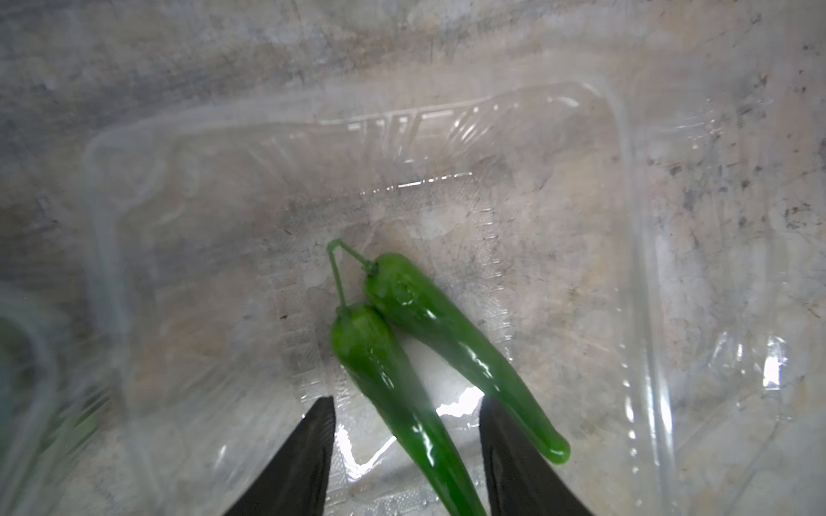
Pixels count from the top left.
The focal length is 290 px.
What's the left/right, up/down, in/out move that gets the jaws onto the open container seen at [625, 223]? right 107 mm / up 35 mm / forward 71 mm
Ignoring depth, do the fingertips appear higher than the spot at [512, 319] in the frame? no
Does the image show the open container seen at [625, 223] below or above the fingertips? above
